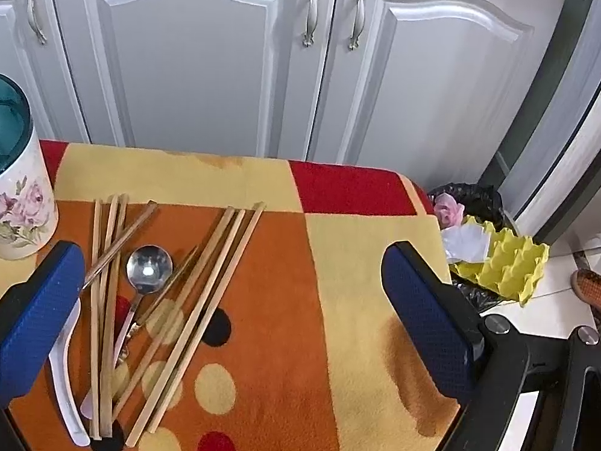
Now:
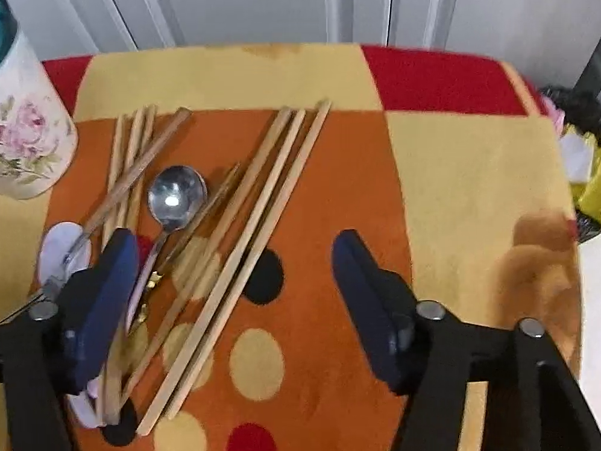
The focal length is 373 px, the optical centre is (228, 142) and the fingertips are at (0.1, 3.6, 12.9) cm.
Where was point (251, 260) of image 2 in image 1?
[207, 316]
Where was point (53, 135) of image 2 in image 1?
[46, 210]
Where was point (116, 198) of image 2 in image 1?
[99, 267]
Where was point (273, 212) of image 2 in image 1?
[223, 282]
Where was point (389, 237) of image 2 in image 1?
[306, 300]
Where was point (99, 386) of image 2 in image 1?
[93, 410]
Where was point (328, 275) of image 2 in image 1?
[265, 326]
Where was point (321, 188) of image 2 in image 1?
[257, 266]
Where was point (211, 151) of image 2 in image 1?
[174, 236]
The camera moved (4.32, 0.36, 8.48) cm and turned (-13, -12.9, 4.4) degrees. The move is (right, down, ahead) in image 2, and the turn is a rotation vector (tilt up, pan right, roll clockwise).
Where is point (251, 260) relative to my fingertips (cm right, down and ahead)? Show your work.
Match in image 1: (207, 316)
Lens distortion: significant, but it mostly cancels in the depth
With the camera's turn undone = (207, 316) rotated by (13, 12.9, -4.4) degrees = (300, 221)
Parallax in x = 300 - 251 = 49 px
Pixels from centre = 300 - 228 = 72 px
Depth = (focal length * move right - pixels from centre * move ahead) / parallax = (373 * 4.32 - 72 * 8.48) / 49 = (1611.36 - 610.56) / 49 = 1000.8 / 49 = 20.4 cm
Right of the camera ≈ 1.3 cm
Down from the camera ≈ 6.7 cm
Offset = (right, down, depth) - fingertips = (1.3, 6.7, 20.4) - (0.1, 3.6, 12.9) = (1.2, 3.1, 7.5) cm
Between the fingers? no
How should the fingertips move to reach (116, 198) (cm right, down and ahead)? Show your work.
Match in image 1: (99, 267)
Lens distortion: too large to triangulate
Estimated depth ≈ 24.7 cm
Right of the camera ≈ -7.7 cm
Down from the camera ≈ 3.9 cm
Offset = (right, down, depth) - fingertips = (-7.7, 3.9, 24.7) - (0.1, 3.6, 12.9) = (-7.8, 0.3, 11.8) cm
Between the fingers? no
